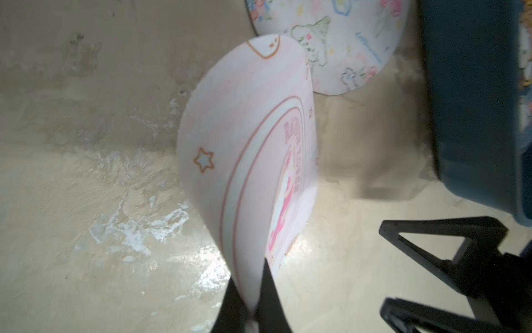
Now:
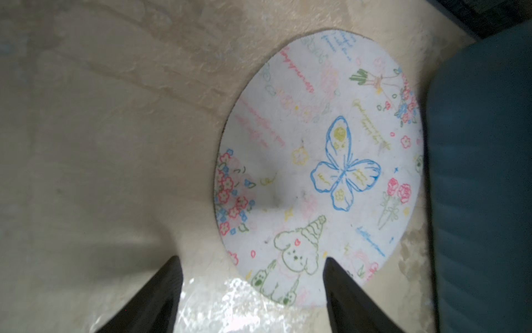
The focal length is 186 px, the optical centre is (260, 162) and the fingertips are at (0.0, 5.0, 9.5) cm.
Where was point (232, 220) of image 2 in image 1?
[259, 9]
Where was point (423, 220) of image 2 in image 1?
[415, 39]
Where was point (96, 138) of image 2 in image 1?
out of view
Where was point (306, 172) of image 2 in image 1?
out of view
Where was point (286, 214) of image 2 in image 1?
[298, 10]
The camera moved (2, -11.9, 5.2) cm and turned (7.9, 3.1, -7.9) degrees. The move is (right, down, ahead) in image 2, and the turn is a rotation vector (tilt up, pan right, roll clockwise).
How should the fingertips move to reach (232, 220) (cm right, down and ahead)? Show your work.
In image 1: (259, 9)
Lens distortion: small, but non-square pixels can throw off triangulation
Depth by eye ≈ 10.4 cm
Right of the camera ≈ -1.6 cm
Down from the camera ≈ 3.0 cm
Offset = (right, down, depth) - fingertips = (-1.6, 3.0, 10.4) - (0.0, 5.0, 9.5) = (-1.6, -2.0, 0.9) cm
Is that point where the fingertips would close? no
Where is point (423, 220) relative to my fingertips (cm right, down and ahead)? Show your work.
In image 1: (415, 39)
Lens distortion: small, but non-square pixels can throw off triangulation
Depth by eye ≈ 16.5 cm
Right of the camera ≈ 14.5 cm
Down from the camera ≈ 4.8 cm
Offset = (right, down, depth) - fingertips = (14.5, 4.8, 16.5) - (0.0, 5.0, 9.5) = (14.5, -0.2, 7.0) cm
Is that point where the fingertips would close? no
